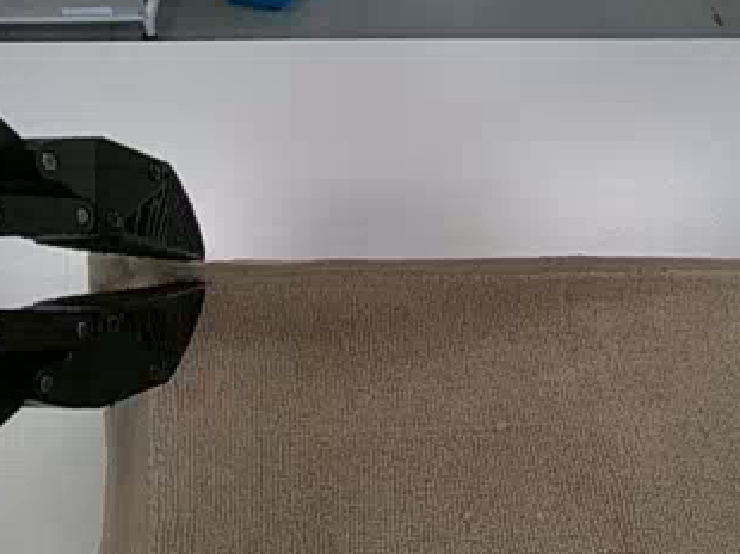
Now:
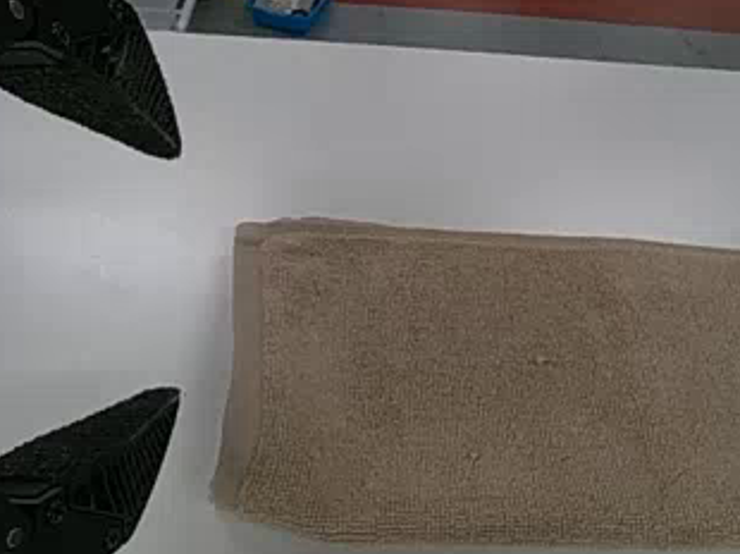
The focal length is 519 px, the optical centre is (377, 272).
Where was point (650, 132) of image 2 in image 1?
[633, 123]
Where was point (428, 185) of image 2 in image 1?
[372, 208]
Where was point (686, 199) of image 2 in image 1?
[675, 204]
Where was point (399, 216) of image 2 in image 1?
[338, 250]
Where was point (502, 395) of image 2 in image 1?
[454, 475]
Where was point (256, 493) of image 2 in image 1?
out of view
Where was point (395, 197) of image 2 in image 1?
[333, 226]
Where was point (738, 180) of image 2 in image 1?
[736, 175]
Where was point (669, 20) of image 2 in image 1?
out of view
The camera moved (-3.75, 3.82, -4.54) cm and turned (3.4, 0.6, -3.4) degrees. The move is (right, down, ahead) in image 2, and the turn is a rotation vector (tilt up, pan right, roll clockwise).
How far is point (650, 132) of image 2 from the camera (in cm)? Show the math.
Same point in image 1: (633, 123)
Lens distortion: small
Corrected for the turn = (633, 123) rotated by (-3.4, -0.6, 3.4) degrees = (630, 171)
Disparity in y = 171 − 132 = 39 px
Pixels from centre = 171 − 272 = -101 px
Depth = (focal length × move down − pixels from centre × move ahead) ÷ disparity = (519 × 3.82 − (-101) × (-4.54)) ÷ 39 = (1982.58 − 458.54) ÷ 39 = 1524.04 ÷ 39 = 39.1 cm
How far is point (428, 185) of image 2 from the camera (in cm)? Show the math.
Same point in image 1: (372, 208)
Lens distortion: small
Corrected for the turn = (372, 208) rotated by (-3.4, -0.6, 3.4) degrees = (369, 239)
Disparity in x = 369 − 428 = -59 px
Pixels from centre = 369 − 377 = -8 px
Depth = (focal length × move right − pixels from centre × move ahead) ÷ disparity = (519 × (-3.75) − (-8) × (-4.54)) ÷ (-59) = (-1946.25 − 36.32) ÷ (-59) = -1982.57 ÷ (-59) = 33.6 cm
